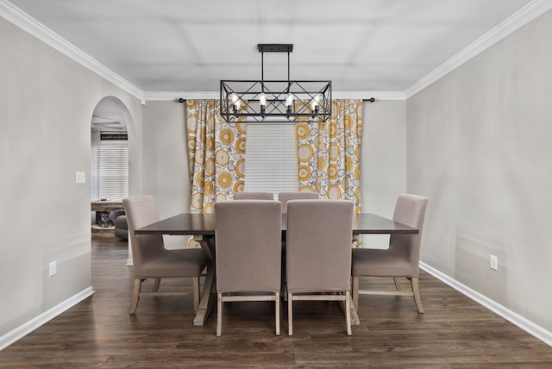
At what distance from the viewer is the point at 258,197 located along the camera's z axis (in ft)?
12.1

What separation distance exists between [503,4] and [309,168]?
8.79 ft

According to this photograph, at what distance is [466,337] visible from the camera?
2.21m

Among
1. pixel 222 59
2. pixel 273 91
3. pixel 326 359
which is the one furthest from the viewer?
pixel 273 91

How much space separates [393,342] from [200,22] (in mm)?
2743

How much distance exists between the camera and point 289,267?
2.23 metres

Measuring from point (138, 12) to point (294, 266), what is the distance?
7.06 feet

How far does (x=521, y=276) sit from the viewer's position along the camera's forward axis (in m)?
2.40

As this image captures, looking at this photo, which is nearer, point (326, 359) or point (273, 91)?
point (326, 359)

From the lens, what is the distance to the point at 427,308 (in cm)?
272

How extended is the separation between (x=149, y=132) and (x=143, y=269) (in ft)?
7.96

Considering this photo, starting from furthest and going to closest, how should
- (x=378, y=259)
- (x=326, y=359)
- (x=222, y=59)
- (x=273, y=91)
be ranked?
(x=273, y=91) → (x=222, y=59) → (x=378, y=259) → (x=326, y=359)

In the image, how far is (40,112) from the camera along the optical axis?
8.22 ft

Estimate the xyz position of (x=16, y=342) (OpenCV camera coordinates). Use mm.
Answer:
(-1802, 1100, 2184)

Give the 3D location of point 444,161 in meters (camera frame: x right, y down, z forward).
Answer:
(1.87, -0.25, 3.48)

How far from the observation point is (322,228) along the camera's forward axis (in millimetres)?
2162

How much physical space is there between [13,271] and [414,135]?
4394mm

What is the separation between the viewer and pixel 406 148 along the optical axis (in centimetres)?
443

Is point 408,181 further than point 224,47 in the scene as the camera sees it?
Yes

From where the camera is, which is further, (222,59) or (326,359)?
(222,59)

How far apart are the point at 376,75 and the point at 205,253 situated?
9.09 ft

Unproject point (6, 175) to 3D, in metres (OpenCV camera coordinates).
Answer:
(-1.88, -0.06, 2.19)

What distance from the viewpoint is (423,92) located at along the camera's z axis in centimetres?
393
